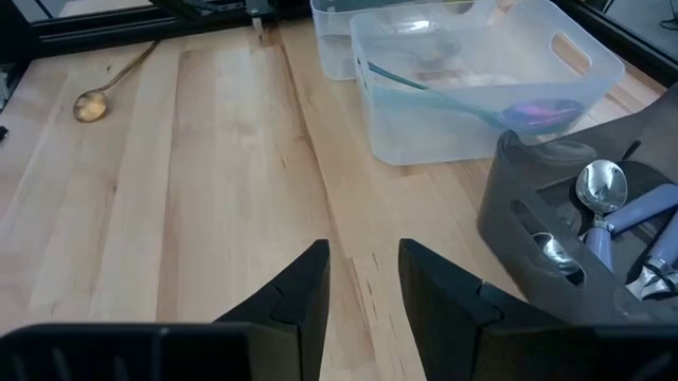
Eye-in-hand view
The tray at 509,201 is on the left or the right of the end effector? Reply in plain English. Answer: Confirmed: right.
Along the viewing direction, how far away is the tray at 509,201? Roughly is fine. Reply in plain English. Answer: 218 mm from the camera.
